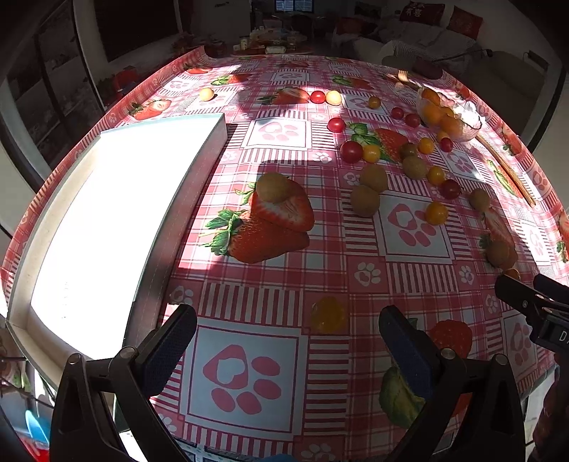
please estimate depth for point 423,323
=> 12.2 centimetres
Find the depth of point 371,128.
=> 24.1 centimetres
I want to know how far point 458,125 is from the camera.
=> 20.5 centimetres
what's the real distance point 205,70 to point 423,323
=> 65.9 centimetres
